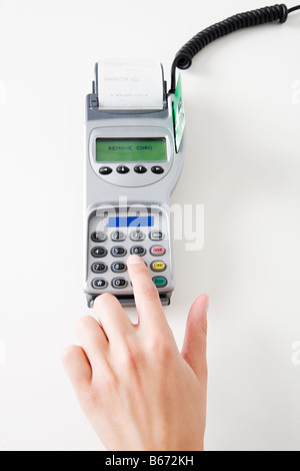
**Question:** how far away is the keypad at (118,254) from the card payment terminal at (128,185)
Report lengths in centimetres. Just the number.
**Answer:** 6.1

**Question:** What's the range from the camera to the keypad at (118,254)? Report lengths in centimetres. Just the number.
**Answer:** 48.5

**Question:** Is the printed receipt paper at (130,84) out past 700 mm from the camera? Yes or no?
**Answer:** No

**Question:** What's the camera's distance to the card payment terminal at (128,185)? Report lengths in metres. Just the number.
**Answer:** 0.503

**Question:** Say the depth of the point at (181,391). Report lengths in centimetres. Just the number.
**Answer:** 40.3

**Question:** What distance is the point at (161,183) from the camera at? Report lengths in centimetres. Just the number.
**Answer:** 50.5

